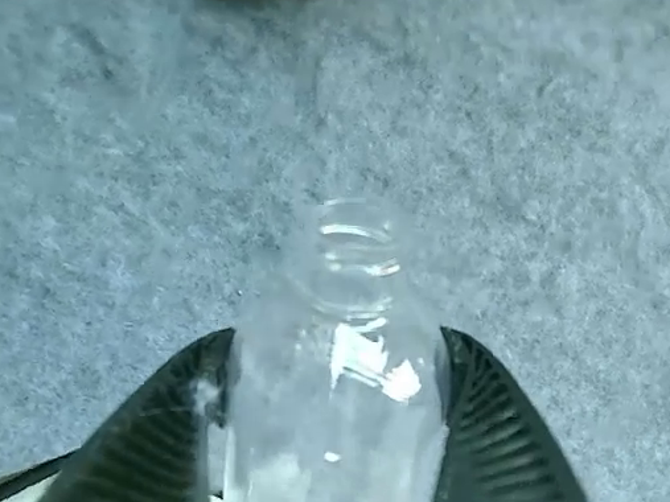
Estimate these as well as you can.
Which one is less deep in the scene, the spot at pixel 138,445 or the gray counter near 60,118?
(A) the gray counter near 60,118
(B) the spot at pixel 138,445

B

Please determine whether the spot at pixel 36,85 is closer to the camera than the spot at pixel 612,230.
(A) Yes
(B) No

A

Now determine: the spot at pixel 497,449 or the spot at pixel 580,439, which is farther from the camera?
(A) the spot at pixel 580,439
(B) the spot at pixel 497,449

A

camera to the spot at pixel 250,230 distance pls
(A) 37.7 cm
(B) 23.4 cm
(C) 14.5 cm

B

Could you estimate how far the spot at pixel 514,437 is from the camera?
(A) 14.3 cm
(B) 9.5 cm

B

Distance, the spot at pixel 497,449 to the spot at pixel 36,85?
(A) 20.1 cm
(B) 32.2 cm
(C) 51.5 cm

A

